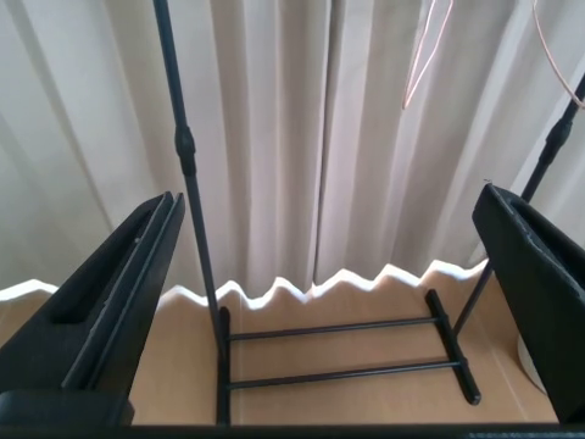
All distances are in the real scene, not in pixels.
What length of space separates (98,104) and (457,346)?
4.199ft

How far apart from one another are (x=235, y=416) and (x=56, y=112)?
0.961 metres

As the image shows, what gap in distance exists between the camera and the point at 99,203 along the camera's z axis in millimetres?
1177

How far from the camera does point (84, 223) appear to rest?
49.26 inches

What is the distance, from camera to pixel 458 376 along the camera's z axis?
125.4 cm

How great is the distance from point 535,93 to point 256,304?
3.605 feet

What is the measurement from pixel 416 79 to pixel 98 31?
73.2cm

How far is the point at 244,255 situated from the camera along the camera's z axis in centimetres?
132.3

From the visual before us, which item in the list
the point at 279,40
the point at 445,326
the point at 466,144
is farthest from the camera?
the point at 445,326

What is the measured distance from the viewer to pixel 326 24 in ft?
2.767

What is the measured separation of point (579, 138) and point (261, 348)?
117.3 centimetres

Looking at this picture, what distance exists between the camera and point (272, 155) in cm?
111.4

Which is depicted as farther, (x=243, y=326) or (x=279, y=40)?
(x=243, y=326)

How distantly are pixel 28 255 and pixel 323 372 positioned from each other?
41.81 inches

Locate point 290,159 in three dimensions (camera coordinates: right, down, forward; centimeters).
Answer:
(-0.3, -16.9, 112.2)

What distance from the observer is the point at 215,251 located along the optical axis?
4.454 feet

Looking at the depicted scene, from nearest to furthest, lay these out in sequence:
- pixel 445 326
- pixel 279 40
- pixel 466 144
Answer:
pixel 279 40 < pixel 466 144 < pixel 445 326

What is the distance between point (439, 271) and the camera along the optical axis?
1.576 meters

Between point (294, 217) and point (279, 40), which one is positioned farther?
point (294, 217)

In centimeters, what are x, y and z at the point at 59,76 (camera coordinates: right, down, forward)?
(-52.9, -32.5, 90.9)

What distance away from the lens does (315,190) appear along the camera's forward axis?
3.707ft

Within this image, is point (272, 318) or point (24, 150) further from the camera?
point (272, 318)

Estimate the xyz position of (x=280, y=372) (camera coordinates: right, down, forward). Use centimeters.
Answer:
(-3.6, 49.3, 128.2)
